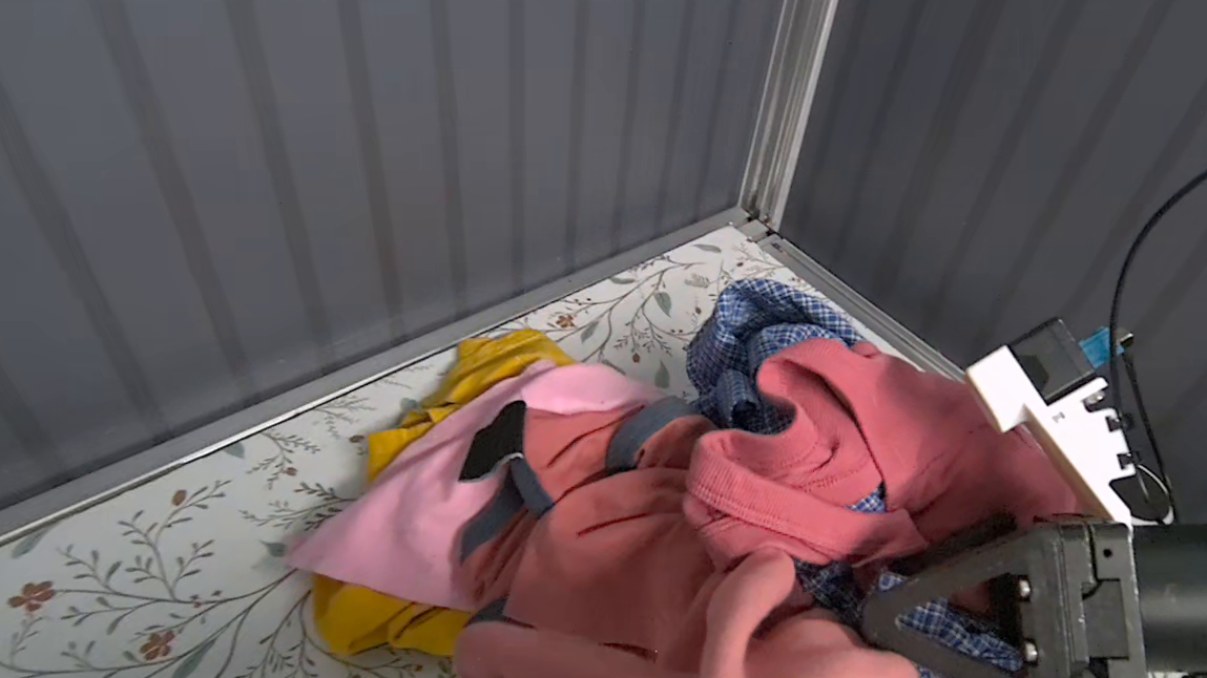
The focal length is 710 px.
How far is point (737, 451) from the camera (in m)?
0.33
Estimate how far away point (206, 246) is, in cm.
43.1
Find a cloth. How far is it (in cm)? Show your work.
Position in the image: (765, 315)
Edge pixels: (704, 415), (810, 294)
Size in pixels = sqrt((810 - 704)^2 + (415 - 294)^2) = 161 px
Actual size: about 9.7 cm
Depth = focal length * actual size / size in pixels = 710 * 9.7 / 161 = 42.8 cm
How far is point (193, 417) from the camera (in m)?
0.49
